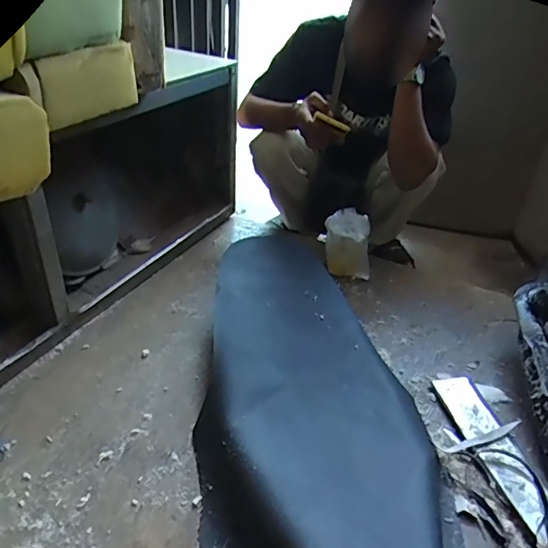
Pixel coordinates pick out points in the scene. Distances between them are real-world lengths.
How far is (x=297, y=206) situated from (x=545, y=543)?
0.97 m

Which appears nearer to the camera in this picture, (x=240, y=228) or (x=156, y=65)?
(x=156, y=65)

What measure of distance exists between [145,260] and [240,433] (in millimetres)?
531

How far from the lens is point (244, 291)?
0.90 metres

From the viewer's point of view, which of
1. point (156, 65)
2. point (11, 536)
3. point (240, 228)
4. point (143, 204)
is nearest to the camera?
point (11, 536)

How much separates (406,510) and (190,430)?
330mm

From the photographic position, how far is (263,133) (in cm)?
117.1

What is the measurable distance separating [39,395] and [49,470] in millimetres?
149

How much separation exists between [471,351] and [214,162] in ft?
2.41

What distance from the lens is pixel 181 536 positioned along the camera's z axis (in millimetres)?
618

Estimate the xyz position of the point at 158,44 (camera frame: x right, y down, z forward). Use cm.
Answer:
(-19.4, -38.5, 80.8)

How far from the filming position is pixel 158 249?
109.4 centimetres

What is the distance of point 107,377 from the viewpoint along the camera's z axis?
832 mm

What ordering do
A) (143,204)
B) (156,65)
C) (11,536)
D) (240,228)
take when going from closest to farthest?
(11,536) → (156,65) → (143,204) → (240,228)

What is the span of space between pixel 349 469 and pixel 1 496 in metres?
0.47

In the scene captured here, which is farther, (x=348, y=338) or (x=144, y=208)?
(x=144, y=208)

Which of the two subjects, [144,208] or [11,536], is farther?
[144,208]

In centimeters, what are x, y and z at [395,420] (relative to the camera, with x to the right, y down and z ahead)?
(18.8, 22.7, 74.8)

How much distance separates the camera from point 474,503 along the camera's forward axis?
2.224ft

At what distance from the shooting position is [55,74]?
653mm

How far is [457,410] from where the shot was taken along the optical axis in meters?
0.81

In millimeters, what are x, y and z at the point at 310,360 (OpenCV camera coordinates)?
(60, 144, 809)

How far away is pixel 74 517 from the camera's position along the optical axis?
629 millimetres
